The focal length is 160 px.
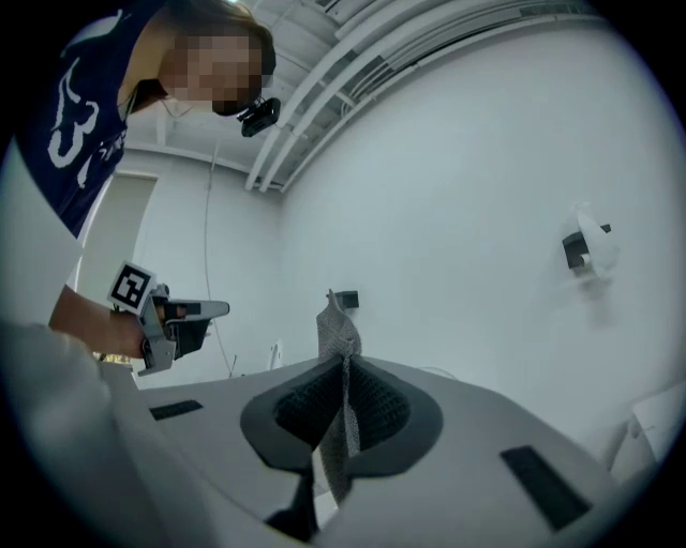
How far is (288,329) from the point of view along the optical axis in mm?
1672

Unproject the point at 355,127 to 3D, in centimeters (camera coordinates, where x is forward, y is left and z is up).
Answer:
(115.7, -6.4, 133.1)

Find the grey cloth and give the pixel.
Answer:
[339, 326]

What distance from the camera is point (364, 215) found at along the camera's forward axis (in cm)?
101.2

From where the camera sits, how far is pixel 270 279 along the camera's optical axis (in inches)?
72.68

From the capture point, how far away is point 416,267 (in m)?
0.750

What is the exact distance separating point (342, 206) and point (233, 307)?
58.72 inches

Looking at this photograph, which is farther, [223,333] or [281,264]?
[281,264]

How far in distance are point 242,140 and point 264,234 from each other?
4.151 feet

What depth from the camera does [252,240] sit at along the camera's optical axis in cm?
179.7

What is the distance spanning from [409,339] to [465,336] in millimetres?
261

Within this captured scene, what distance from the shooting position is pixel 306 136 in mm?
1345

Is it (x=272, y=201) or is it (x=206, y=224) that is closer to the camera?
(x=206, y=224)

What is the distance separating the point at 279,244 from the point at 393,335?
1.811m

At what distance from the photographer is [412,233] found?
2.548ft

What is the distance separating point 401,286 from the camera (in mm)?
801

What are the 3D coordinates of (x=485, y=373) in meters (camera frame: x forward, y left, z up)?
(0.479, -0.551, -0.391)

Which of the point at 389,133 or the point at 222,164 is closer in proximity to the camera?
the point at 389,133
